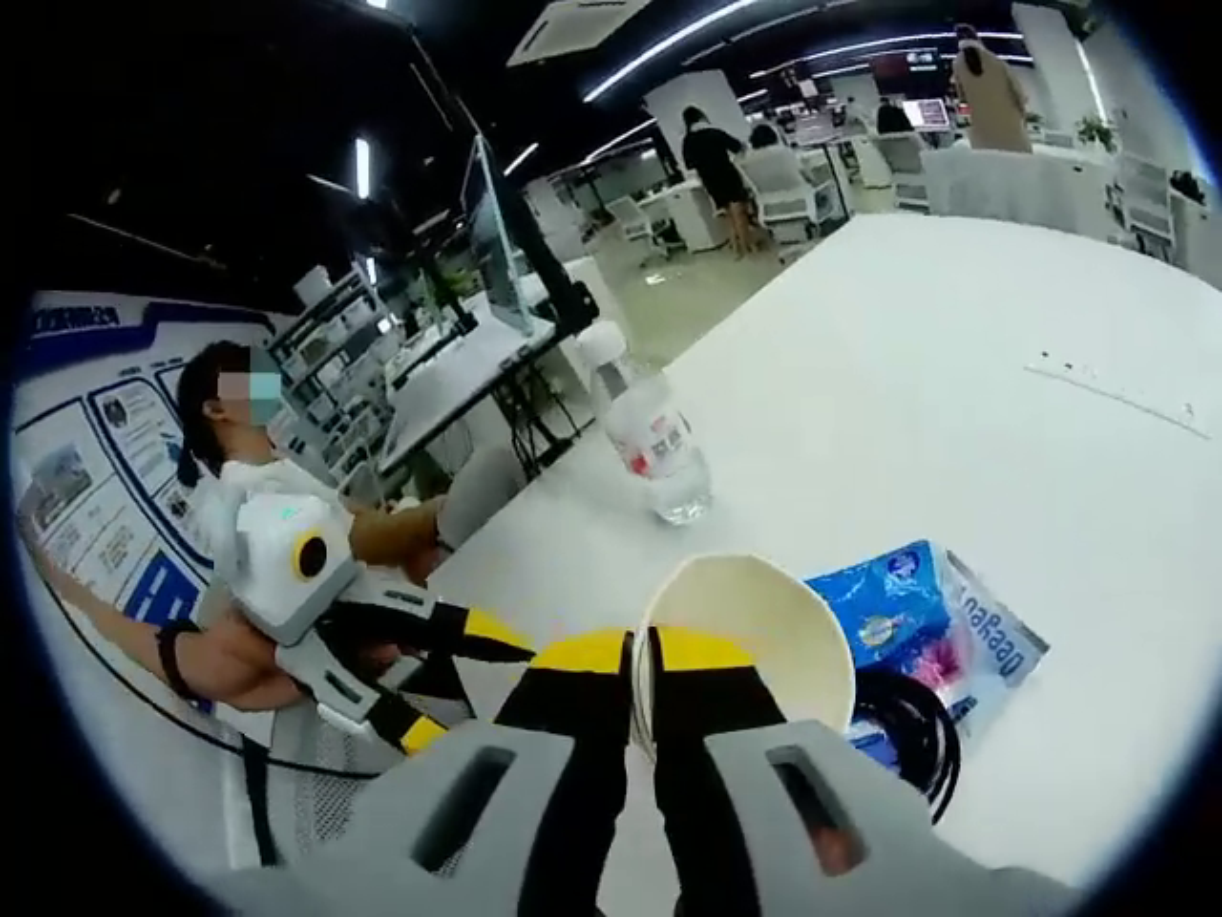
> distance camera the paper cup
119 mm
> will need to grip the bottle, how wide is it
52 mm
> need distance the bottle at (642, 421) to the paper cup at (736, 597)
167 mm
